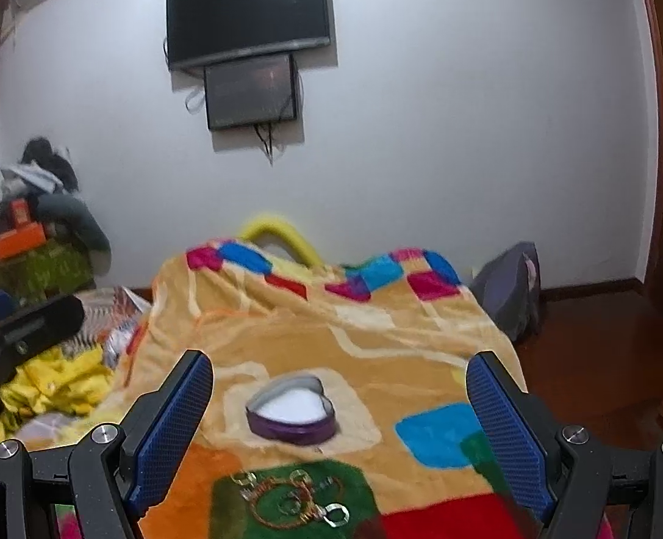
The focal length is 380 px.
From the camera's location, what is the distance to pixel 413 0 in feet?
4.315

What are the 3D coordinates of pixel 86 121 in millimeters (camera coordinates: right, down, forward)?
(-1267, -752, 1539)

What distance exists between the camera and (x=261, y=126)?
1545mm

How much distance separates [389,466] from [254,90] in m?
1.486

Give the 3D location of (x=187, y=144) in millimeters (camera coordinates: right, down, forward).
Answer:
(-665, -569, 1583)

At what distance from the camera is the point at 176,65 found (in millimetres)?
1390

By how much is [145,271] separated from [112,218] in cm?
33.6

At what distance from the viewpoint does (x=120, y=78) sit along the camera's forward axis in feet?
4.813

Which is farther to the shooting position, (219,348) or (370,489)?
(219,348)

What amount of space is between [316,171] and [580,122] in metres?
1.332

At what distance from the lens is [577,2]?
1.221 meters

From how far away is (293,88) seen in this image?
1422mm

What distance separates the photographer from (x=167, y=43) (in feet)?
4.426

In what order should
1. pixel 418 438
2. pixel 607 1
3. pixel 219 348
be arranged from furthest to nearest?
pixel 607 1, pixel 219 348, pixel 418 438

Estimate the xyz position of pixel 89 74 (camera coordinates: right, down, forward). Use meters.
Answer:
(-1.252, -0.990, 1.453)

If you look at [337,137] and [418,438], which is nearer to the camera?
[418,438]

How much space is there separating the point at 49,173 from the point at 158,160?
0.629 metres

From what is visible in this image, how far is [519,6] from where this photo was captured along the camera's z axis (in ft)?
4.188

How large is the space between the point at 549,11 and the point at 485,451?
1.920 meters

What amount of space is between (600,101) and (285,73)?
5.075 feet

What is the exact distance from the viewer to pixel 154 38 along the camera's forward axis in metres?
1.400

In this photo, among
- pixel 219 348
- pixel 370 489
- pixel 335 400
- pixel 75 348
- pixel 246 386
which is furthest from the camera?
pixel 75 348

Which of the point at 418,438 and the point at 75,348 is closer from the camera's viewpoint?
the point at 418,438
